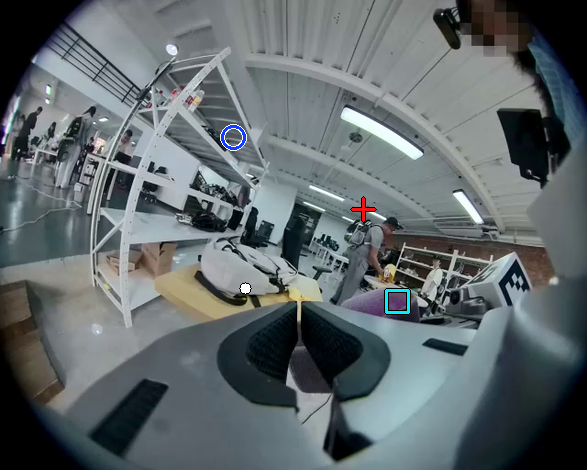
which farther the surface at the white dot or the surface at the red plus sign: the surface at the red plus sign
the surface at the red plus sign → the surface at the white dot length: 5.39 m
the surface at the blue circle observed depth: 1.51 m
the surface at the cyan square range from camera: 0.13 m
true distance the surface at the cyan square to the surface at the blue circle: 2.16 m
